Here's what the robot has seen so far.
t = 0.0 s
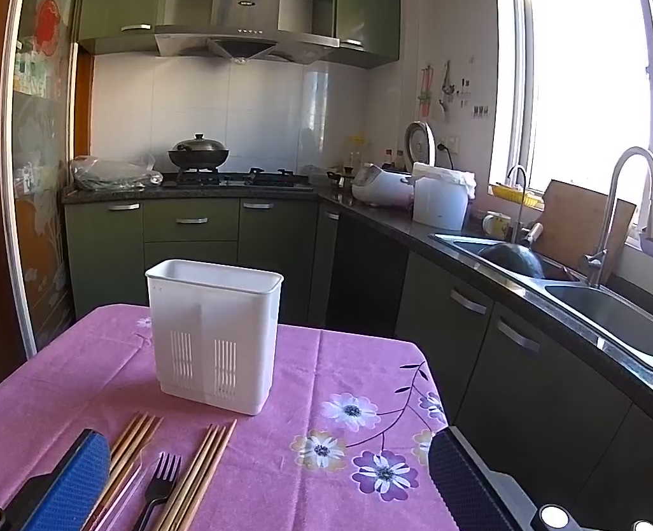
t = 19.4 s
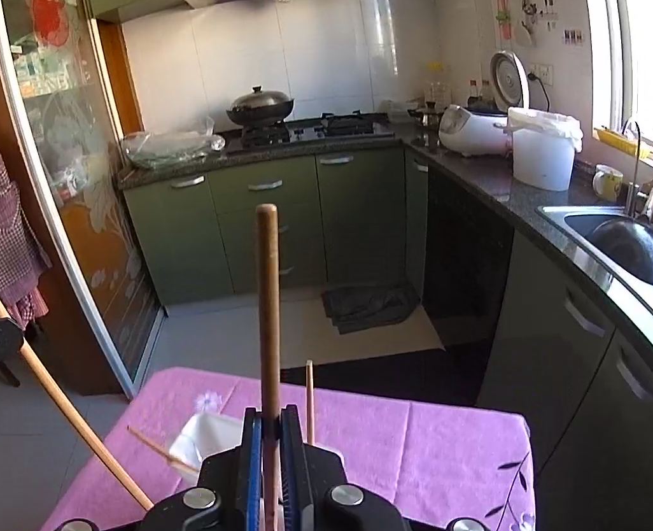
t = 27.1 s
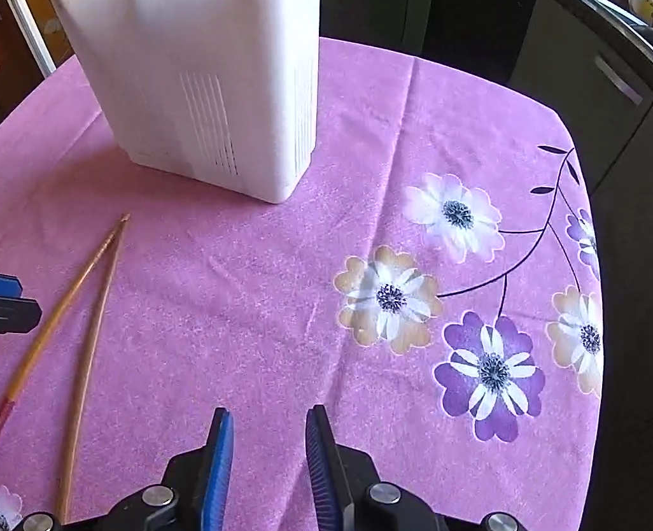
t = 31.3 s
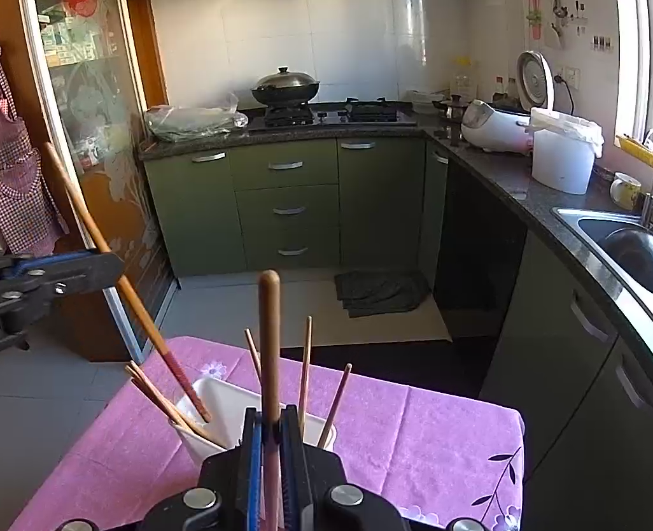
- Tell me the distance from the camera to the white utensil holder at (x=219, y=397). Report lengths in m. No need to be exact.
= 0.3
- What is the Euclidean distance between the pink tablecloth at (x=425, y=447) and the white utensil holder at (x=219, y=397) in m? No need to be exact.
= 0.3
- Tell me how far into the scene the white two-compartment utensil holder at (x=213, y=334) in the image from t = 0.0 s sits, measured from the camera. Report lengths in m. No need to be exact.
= 0.4
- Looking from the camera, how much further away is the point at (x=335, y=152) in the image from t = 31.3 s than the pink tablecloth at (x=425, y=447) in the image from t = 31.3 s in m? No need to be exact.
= 1.2
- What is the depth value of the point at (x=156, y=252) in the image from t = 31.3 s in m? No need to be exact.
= 1.8
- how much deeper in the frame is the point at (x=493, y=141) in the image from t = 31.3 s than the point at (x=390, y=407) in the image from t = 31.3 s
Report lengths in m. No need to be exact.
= 0.8
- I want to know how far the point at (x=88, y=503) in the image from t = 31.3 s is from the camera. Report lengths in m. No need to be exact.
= 0.4
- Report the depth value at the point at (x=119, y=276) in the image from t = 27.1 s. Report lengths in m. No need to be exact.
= 0.2
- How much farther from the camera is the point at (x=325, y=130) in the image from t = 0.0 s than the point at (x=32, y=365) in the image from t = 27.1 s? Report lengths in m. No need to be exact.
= 2.2
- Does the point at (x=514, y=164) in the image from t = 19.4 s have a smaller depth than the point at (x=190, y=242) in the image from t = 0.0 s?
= Yes.
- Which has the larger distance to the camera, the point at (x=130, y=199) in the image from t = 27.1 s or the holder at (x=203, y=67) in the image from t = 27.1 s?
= point at (x=130, y=199) in the image from t = 27.1 s
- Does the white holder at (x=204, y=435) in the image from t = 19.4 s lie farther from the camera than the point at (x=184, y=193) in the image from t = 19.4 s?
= No.
